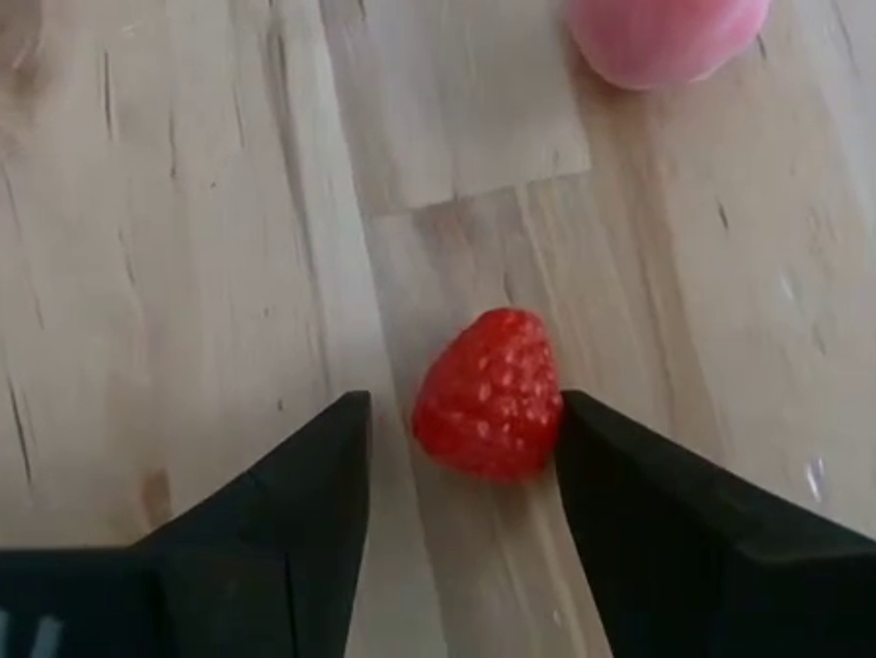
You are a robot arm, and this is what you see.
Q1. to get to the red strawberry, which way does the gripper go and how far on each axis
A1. 1 millimeter right, then 8 millimeters up, then 12 millimeters back

